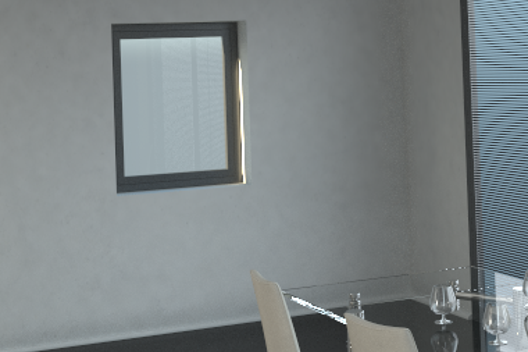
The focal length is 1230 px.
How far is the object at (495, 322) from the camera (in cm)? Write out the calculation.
Opposite edges: (498, 299), (495, 345)
Real size ≈ 15.4 cm
Size in the image = √((498 − 495)² + (345 − 299)²) = 46 px
Depth = focal length × real size / size in the image = 1230 × 15.4 / 46 = 411.8 cm
